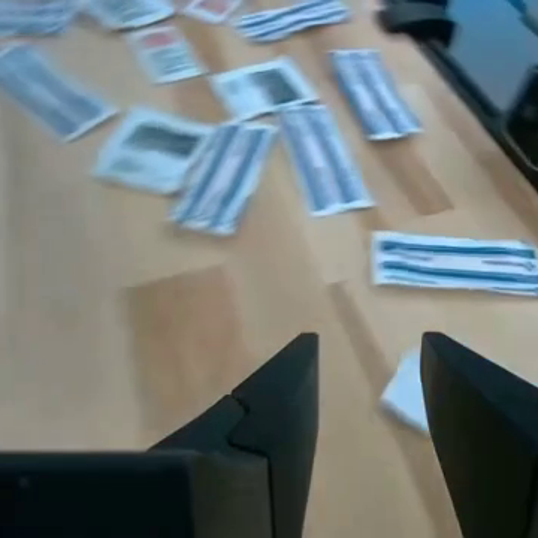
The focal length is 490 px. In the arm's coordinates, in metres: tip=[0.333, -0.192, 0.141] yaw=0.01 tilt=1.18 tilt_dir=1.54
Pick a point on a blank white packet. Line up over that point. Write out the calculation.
Blank white packet: at (405, 392)
Spot straight below the gripper: (336, 518)
Gap right in the picture: about 0.029 m
Gap up in the picture: about 0.048 m
Picture right, in the arm's axes = (cos(yaw), sin(yaw)) = (cos(0.01), sin(0.01)) = (1.000, 0.010)
Picture up, in the arm's axes = (-sin(yaw), cos(yaw)) = (-0.010, 1.000)
Move = gap right * picture right + gap up * picture up = 0.029 * (1.000, 0.010) + 0.048 * (-0.010, 1.000) = (0.029, 0.048) m
Target = tip + move = (0.333, -0.192) + (0.029, 0.048) = (0.362, -0.144) m
Distance to move = sqrt(0.029^2 + 0.048^2) = 0.056 m
Lined up before moving (within 0.02 m)? 0.056 >= 0.02, so no
